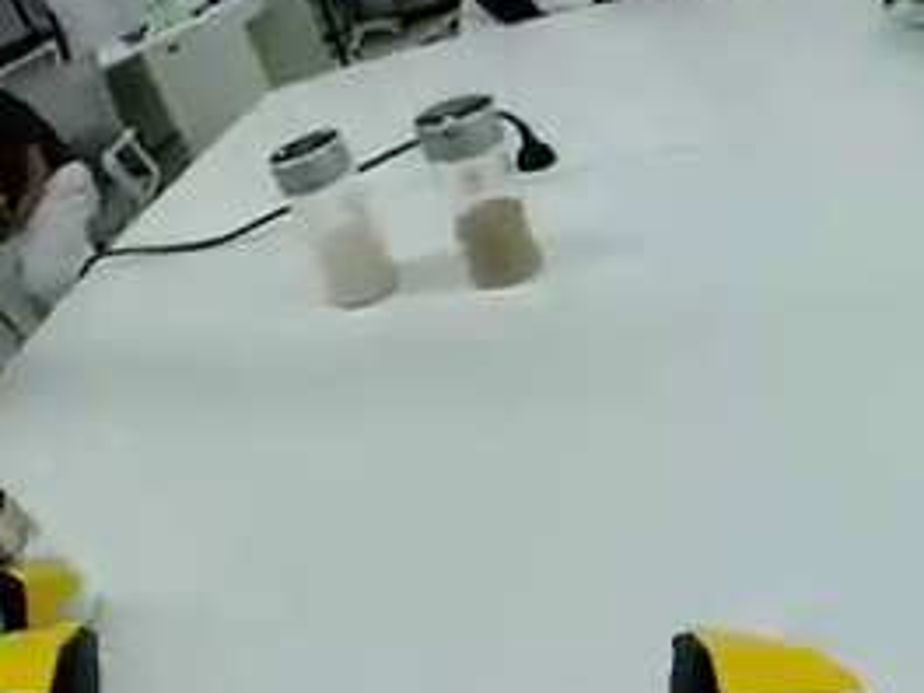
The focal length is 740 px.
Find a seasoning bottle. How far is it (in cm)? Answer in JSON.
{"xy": [467, 138], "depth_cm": 49.9}
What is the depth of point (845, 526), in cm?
25.4
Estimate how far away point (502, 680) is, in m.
0.264
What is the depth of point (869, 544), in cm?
24.1
